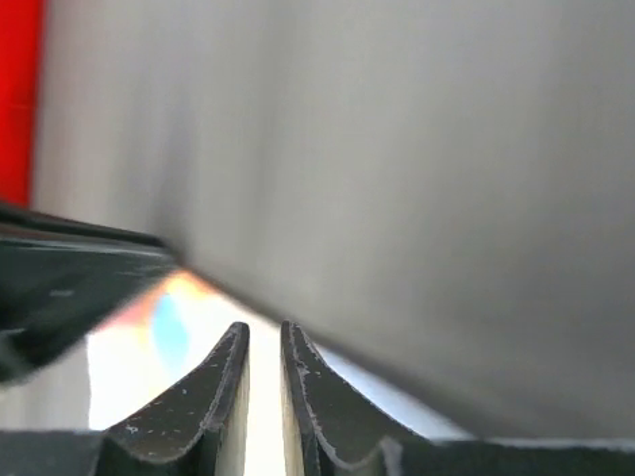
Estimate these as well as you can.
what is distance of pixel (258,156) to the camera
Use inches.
9.1 inches

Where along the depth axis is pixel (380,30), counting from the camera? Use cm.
18.7 centimetres

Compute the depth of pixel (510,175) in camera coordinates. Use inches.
6.0 inches

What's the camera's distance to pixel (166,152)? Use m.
0.288 metres

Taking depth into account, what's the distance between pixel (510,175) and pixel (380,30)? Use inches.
2.8 inches

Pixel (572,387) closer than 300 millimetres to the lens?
Yes

